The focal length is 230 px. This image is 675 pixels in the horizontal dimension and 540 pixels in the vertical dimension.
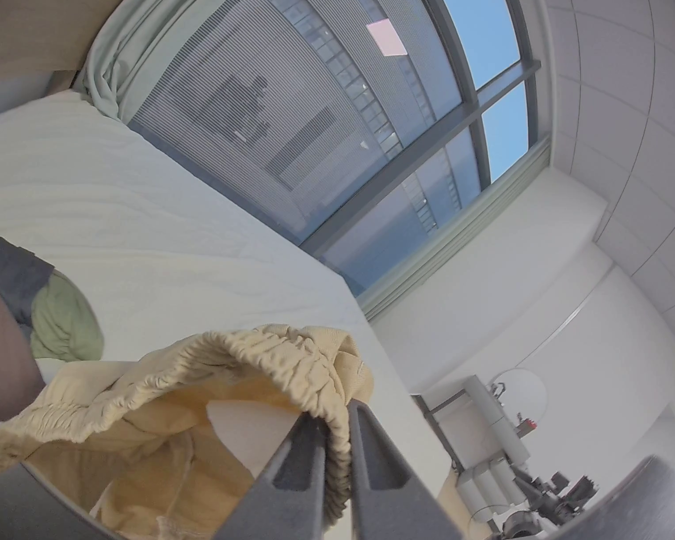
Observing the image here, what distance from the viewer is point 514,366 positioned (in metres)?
1.897

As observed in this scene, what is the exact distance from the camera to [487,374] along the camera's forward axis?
1998 millimetres

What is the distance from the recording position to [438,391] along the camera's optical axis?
2.169 meters

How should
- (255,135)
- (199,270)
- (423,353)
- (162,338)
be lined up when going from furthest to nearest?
1. (423,353)
2. (255,135)
3. (199,270)
4. (162,338)

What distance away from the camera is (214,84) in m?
0.789

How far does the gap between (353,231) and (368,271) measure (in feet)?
1.631

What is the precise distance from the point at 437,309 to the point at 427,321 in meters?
0.147

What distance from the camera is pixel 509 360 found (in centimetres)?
193.6

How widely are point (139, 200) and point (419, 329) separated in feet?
7.387

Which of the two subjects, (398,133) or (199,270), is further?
(398,133)

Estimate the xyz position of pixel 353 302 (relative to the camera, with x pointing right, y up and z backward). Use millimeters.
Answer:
(109, -221, -1552)

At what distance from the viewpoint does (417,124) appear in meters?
1.361

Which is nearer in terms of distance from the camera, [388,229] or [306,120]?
[306,120]

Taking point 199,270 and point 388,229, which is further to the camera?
point 388,229

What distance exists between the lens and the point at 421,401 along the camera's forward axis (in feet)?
7.193

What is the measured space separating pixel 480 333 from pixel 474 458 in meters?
1.451

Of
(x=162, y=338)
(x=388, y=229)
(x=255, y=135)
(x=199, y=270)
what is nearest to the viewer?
(x=162, y=338)

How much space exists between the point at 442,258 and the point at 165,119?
2254 mm

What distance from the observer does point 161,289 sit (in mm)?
389

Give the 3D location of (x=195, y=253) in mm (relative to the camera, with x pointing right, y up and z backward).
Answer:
(-383, 49, -558)

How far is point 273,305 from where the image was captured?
0.712 metres

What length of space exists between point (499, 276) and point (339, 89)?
2.046m

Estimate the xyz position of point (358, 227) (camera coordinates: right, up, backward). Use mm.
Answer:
(152, 307, -1633)
